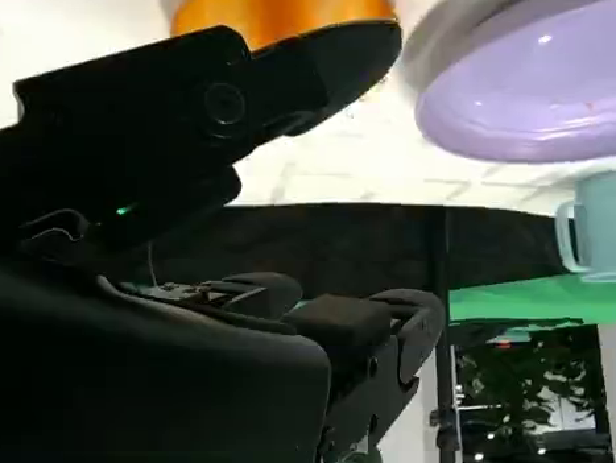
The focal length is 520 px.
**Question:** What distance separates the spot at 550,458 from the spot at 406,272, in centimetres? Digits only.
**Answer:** 454.2

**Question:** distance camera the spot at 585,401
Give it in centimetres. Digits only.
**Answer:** 418.0

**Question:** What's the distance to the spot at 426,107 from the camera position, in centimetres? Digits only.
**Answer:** 28.4

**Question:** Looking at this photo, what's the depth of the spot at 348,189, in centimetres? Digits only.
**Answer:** 52.8

